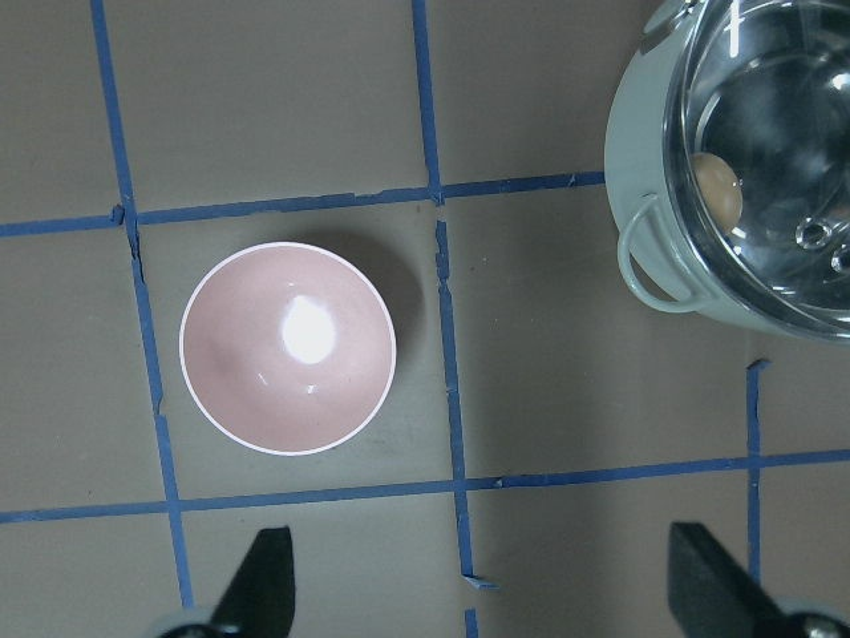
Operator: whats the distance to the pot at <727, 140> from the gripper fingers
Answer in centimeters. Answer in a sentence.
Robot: Distance from the claw tips to the pot at <727, 140> is estimated at 38.1 centimeters.
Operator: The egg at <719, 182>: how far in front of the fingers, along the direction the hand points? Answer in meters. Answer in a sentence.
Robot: Along where the gripper points, the separation between its tips and the egg at <719, 182> is 0.243 meters.
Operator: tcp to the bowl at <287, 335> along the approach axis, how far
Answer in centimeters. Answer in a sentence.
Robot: The remaining forward travel before the fingers are even with the bowl at <287, 335> is 32.6 centimeters.
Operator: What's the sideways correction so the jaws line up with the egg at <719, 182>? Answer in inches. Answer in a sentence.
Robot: Lining my fingers up with the egg at <719, 182> takes a sideways move of 6.6 inches right.
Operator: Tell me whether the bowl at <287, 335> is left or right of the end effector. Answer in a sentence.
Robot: To center on the bowl at <287, 335>, the arm must translate left.
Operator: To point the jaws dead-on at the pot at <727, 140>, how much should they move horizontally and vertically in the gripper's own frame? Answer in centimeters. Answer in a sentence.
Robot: The alignment correction needed for the pot at <727, 140> in gripper coordinates is 19.4 centimeters right and 15.3 centimeters up.
